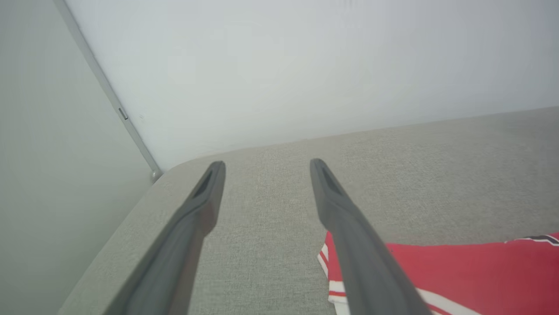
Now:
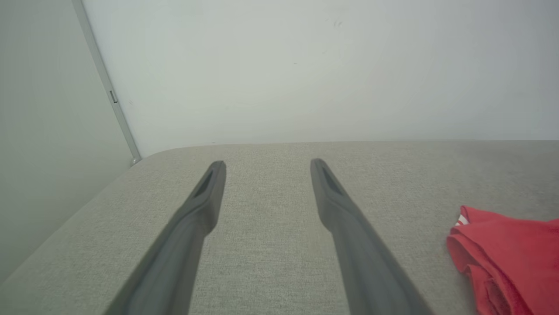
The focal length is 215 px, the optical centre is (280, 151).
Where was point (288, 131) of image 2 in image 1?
[305, 124]
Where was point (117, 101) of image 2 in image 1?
[127, 118]
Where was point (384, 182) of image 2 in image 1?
[427, 177]
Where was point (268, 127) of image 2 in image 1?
[283, 123]
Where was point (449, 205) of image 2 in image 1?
[507, 198]
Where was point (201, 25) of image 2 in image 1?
[200, 25]
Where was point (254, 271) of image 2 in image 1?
[304, 301]
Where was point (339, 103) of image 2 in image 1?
[357, 88]
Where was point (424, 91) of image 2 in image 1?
[450, 62]
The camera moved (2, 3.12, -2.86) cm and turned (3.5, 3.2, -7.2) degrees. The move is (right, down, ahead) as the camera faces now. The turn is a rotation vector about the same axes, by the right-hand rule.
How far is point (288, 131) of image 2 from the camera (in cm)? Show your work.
Same point in image 1: (305, 124)
Lens distortion: small
With the camera's turn undone = (305, 124) rotated by (-3.5, -3.2, 7.2) degrees = (295, 140)
Disparity in y = 140 - 131 = 9 px, too small to triangulate
Estimated depth ≈ 68.3 cm
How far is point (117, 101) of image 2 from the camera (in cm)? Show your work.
Same point in image 1: (127, 118)
Lens distortion: small
With the camera's turn undone = (127, 118) rotated by (-3.5, -3.2, 7.2) degrees = (115, 110)
Disparity in y = 110 - 101 = 9 px, too small to triangulate
Estimated depth ≈ 67.0 cm
